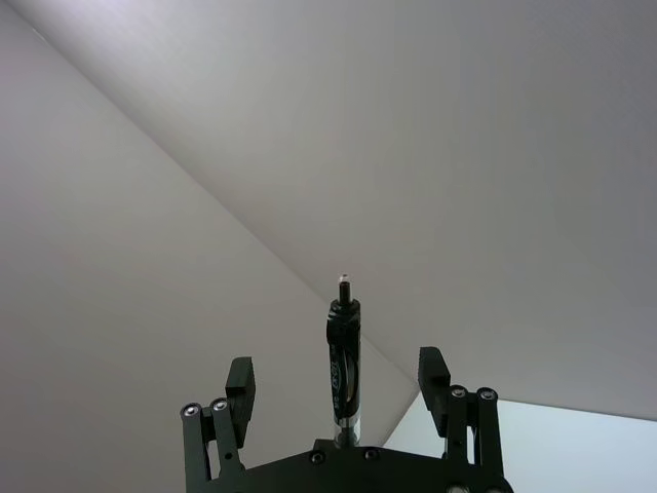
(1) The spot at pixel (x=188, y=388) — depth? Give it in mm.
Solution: 717 mm
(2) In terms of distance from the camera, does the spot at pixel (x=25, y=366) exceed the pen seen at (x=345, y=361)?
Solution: yes
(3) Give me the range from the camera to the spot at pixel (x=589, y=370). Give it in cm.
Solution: 41.8 cm
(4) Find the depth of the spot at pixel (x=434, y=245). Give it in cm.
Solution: 44.5 cm
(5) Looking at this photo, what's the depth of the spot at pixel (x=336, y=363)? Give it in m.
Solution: 0.155 m
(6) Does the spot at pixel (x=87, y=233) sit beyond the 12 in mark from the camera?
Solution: yes
